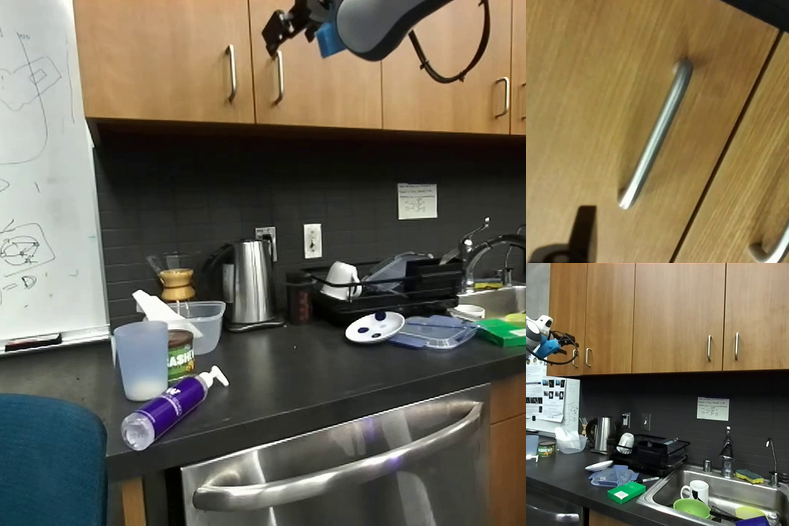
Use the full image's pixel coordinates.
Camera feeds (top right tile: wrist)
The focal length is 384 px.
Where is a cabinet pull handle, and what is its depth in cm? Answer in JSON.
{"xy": [656, 134], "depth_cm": 23.2}
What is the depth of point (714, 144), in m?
0.266
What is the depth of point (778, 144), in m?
0.268
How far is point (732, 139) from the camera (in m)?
0.267
